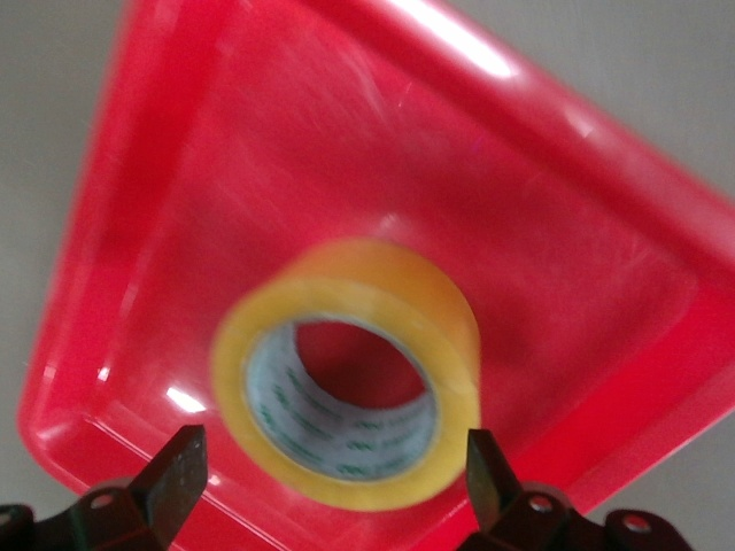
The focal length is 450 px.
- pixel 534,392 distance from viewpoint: 208 mm
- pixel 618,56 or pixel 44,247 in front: pixel 618,56
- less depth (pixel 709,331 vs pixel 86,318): pixel 709,331
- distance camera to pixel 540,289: 189 mm
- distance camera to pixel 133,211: 208 mm
